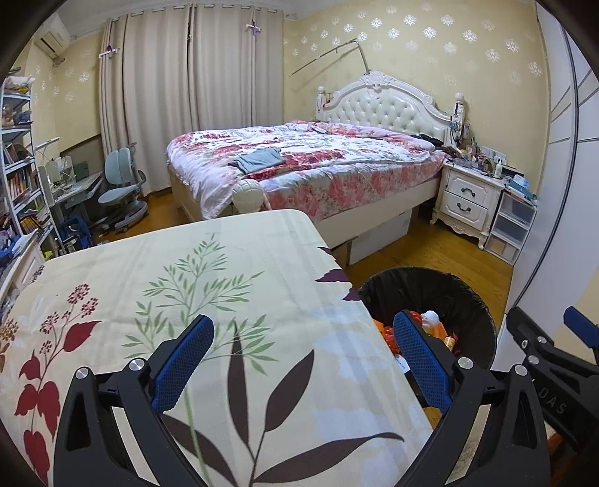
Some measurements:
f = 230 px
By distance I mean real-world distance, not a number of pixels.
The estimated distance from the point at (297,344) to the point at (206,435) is 12.8 cm.
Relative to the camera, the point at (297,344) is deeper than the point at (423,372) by 14.4 cm.
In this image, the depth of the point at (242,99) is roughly 246.9 cm.
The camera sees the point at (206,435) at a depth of 13.2 cm.
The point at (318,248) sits 35.7 cm from the camera.
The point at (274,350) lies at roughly 21.1 cm from the camera.
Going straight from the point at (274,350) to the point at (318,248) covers 18.6 cm.
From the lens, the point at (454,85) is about 131.9 cm away.
